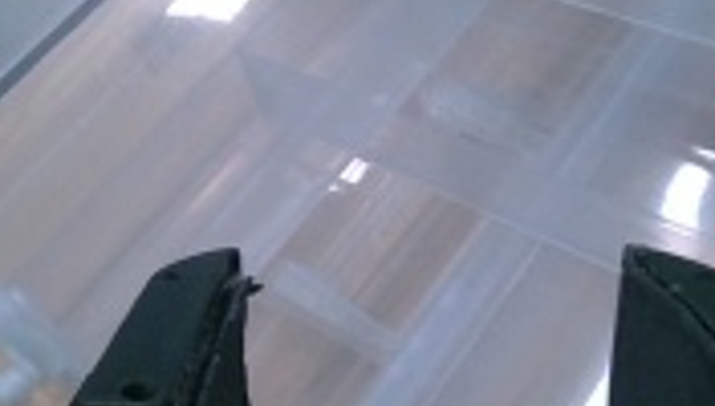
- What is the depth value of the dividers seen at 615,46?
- 0.404 meters
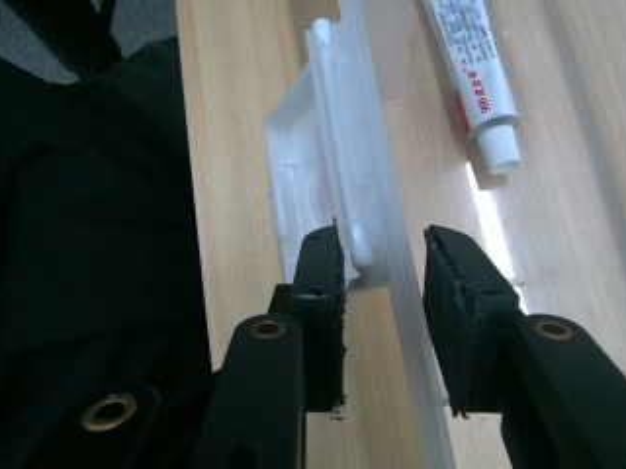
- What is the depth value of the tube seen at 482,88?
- 0.169 meters
